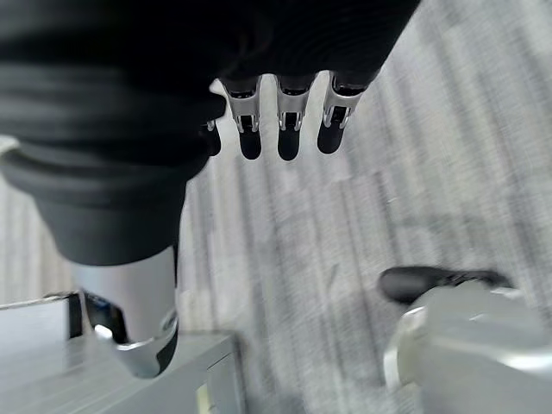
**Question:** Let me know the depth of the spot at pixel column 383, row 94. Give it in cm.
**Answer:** around 54.9 cm

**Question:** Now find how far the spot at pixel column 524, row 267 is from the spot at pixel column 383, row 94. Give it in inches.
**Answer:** around 15.5 in

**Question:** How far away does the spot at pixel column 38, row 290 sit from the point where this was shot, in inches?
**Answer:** around 33.1 in

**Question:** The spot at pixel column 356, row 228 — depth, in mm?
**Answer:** around 538 mm

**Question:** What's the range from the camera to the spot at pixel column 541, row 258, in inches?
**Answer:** around 16.8 in

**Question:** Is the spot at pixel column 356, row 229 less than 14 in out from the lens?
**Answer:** no

